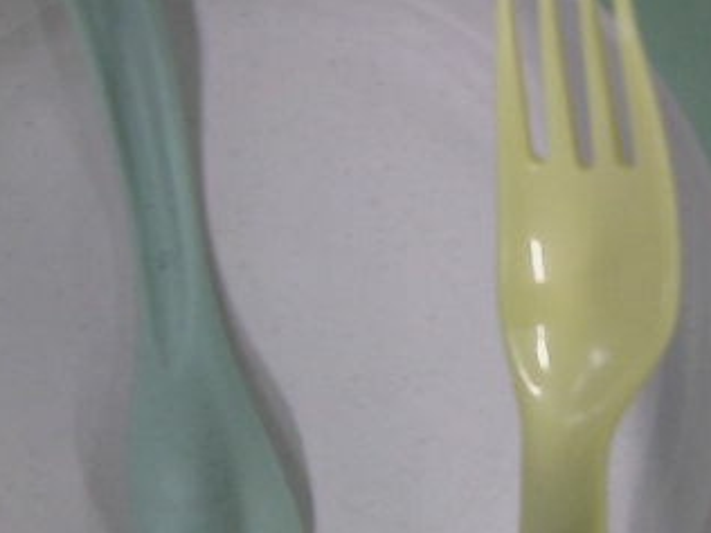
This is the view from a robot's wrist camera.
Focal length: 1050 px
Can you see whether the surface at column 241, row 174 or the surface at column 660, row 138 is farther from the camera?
the surface at column 241, row 174
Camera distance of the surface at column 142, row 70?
about 20.8 cm
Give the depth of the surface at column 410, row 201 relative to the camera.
about 21.3 cm
